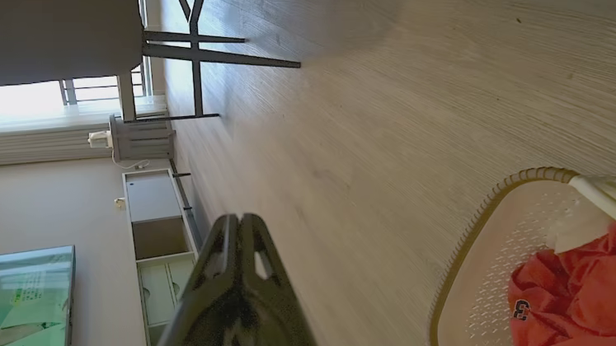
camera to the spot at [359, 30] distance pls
Approximately 0.811 m.

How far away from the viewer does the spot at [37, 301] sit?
Approximately 2.158 m.

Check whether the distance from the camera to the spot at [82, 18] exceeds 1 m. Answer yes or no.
No.

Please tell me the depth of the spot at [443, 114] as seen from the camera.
Approximately 0.650 m.

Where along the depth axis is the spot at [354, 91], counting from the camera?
Approximately 0.864 m.

